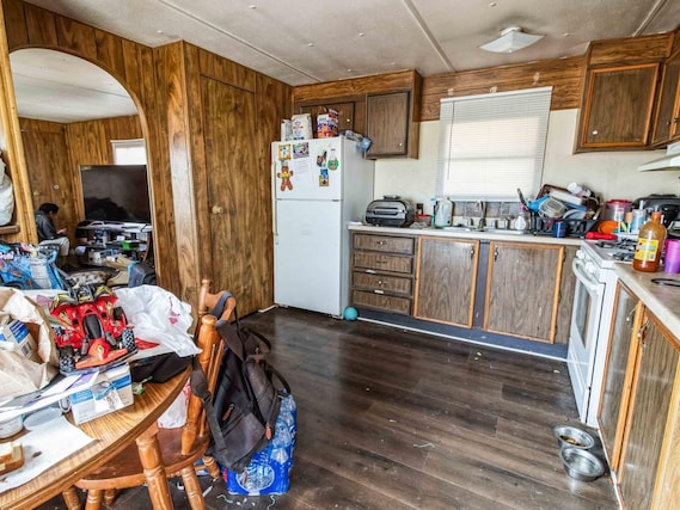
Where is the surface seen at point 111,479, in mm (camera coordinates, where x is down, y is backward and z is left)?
(669, -1062, 680)

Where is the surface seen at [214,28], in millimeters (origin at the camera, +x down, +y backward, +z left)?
(-1567, -2470, 866)

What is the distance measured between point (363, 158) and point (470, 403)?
2423 mm

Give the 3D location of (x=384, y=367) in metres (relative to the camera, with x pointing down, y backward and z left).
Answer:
(0.82, -2.62, -0.32)

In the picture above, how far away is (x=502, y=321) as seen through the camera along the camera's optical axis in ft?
9.60

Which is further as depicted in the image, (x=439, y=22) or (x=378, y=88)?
(x=378, y=88)

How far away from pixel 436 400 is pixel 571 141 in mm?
2448

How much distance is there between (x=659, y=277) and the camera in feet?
5.01

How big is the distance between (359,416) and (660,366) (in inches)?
55.3

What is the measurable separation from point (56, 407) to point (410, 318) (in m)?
2.83

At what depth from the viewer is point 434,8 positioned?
2204 millimetres

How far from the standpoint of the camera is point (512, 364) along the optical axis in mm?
2696

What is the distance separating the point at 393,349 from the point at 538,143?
2.19 m

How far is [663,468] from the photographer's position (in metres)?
0.97

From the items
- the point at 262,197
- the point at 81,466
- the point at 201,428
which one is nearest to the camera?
the point at 81,466

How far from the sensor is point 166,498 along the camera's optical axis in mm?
1037

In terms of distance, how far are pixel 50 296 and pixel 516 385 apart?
2.57m

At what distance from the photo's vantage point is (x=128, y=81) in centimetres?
266

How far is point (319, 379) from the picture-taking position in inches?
95.9

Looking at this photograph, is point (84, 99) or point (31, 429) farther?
point (84, 99)

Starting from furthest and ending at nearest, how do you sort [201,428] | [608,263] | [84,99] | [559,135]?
[84,99]
[559,135]
[608,263]
[201,428]

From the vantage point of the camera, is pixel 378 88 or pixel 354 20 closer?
pixel 354 20

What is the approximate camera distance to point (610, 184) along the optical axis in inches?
117
